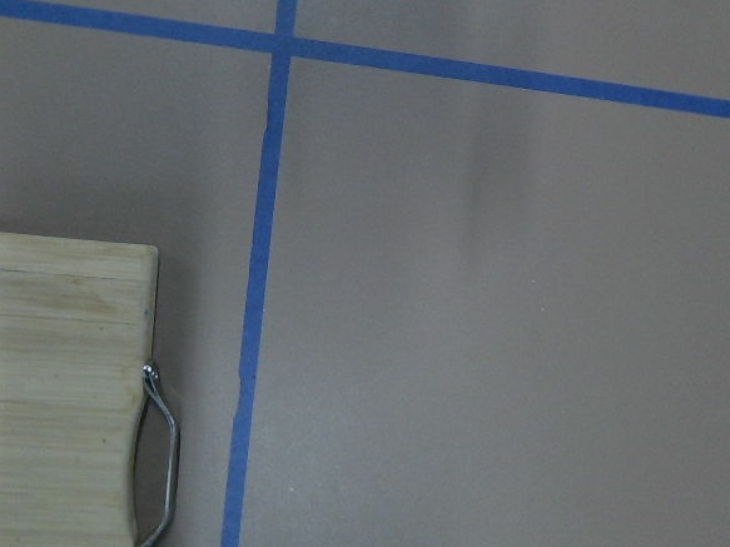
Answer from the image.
For this image, determine the depth of the spot at column 495, row 38. Measure in cm. 33.1 cm
What is the distance between the camera and the spot at column 333, row 286 (cm)? 33.1 cm
In terms of distance to the camera, which is greater: the spot at column 53, row 249 or the spot at column 641, row 59? the spot at column 641, row 59
What's the camera depth reading for the spot at column 14, row 51 (cm)? 30.4 cm
how far away is the spot at column 14, row 51 from the spot at column 428, row 408
Measure in cm. 30.0 cm
Does the gap between the lens and the spot at column 428, row 408 exceed 20 cm? Yes or no? yes
